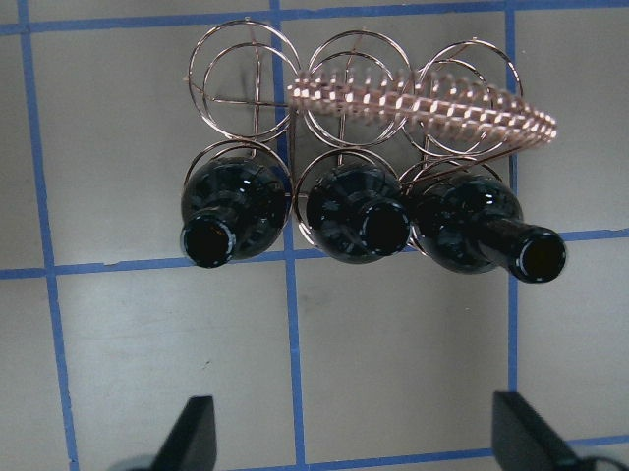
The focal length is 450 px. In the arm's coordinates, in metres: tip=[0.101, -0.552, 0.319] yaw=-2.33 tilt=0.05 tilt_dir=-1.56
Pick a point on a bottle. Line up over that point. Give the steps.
Bottle: pixel (466, 216)
Going straight down, the gripper lands at: (318, 274)
Gap right in the image ≈ 0.091 m
Gap up in the image ≈ 0.062 m
Image right, in the arm's axes = (cos(yaw), sin(yaw)) = (cos(-2.33), sin(-2.33)) = (-0.688, -0.725)
Image up, in the arm's axes = (-sin(yaw), cos(yaw)) = (0.725, -0.688)
Move = gap right · image right + gap up · image up = 0.091 · (-0.688, -0.725) + 0.062 · (0.725, -0.688) = (-0.018, -0.109) m
Goal = tip + move = (0.101, -0.552) + (-0.018, -0.109) = (0.083, -0.661) m
Length of the move = √((-0.018)² + (-0.109)²) = 0.110 m
Lined up before the move (within 0.02 m)? 0.110 ≥ 0.02, so no
